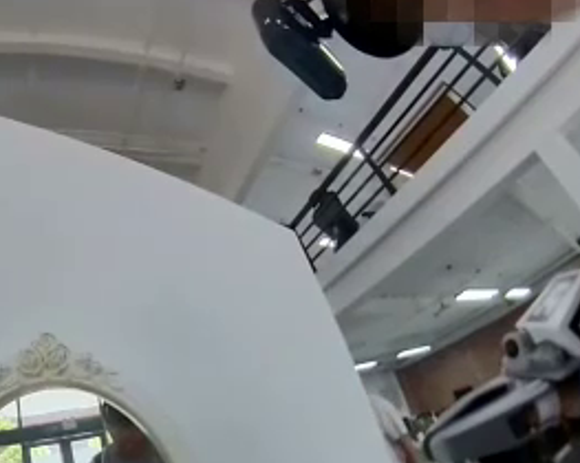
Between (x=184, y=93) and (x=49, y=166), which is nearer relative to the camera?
(x=49, y=166)

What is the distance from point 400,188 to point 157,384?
2.865 metres

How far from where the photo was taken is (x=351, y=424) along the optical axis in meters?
0.892

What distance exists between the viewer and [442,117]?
3119 mm

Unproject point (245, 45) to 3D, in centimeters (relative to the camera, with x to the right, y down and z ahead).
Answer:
(-51.1, -270.4, 481.8)

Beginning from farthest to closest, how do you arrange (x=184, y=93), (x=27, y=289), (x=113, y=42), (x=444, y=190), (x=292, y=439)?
(x=184, y=93), (x=113, y=42), (x=444, y=190), (x=292, y=439), (x=27, y=289)

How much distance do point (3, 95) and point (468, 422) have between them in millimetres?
5522

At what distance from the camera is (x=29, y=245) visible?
2.228 feet

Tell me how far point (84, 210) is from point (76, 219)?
0.152 feet

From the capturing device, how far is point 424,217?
2968 mm

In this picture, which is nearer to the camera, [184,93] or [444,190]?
[444,190]

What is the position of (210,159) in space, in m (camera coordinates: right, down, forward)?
(-1.303, -1.261, 5.763)

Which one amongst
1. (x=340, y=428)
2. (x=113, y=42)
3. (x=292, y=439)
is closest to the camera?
(x=292, y=439)

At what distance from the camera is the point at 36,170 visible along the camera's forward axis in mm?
860

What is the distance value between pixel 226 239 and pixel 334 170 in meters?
3.148

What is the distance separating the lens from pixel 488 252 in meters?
4.184

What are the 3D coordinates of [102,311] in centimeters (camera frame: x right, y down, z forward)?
(-43.2, 17.0, 67.4)

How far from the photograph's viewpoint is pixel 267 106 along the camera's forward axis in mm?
4792

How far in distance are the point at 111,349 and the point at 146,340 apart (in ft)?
0.298

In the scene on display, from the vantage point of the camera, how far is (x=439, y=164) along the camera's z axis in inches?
110.88

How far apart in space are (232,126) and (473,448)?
5479 mm

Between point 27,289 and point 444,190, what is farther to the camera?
point 444,190

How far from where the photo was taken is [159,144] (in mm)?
5343
